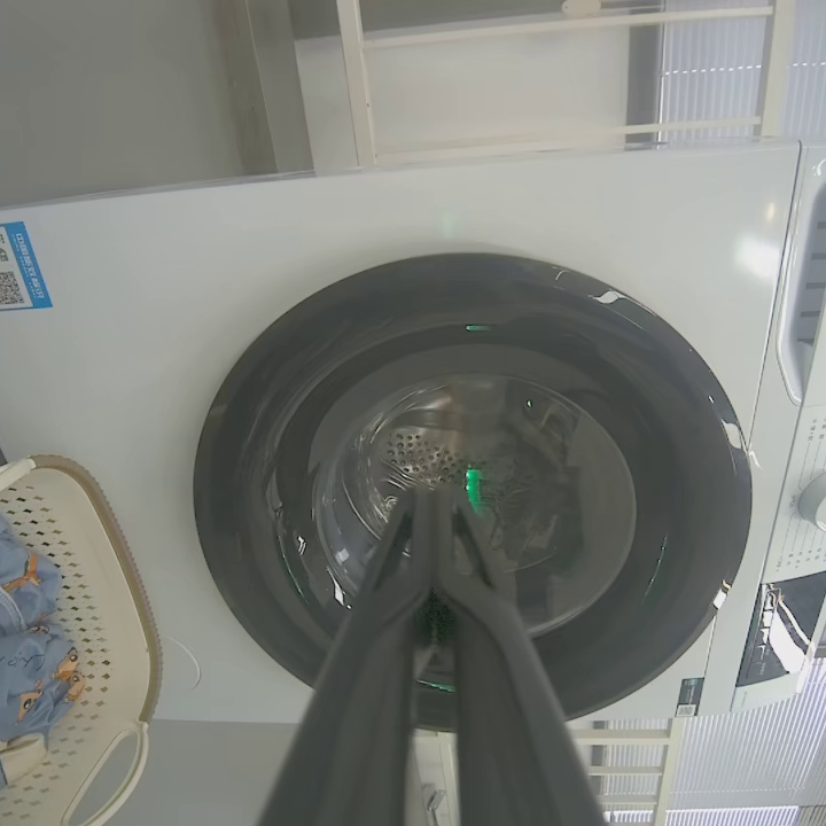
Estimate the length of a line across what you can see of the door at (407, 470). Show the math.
Actual span ≈ 44.2 cm
Edges: (197, 447), (748, 508)
Span in the image = √((748 − 197)² + (508 − 447)²) = 554 px
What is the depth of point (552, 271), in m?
0.38
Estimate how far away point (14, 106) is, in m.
0.56
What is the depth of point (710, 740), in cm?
175.9
